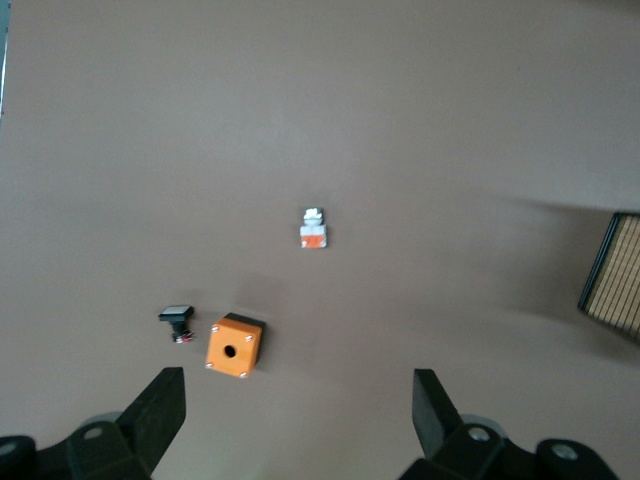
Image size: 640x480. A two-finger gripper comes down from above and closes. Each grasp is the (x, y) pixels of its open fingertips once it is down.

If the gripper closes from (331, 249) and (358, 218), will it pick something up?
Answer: No

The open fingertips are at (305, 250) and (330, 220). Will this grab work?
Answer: Yes

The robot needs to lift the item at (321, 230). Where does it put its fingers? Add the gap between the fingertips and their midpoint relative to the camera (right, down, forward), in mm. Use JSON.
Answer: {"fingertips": [[297, 227], [332, 227]], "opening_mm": 57, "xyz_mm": [-13, -27, 628]}

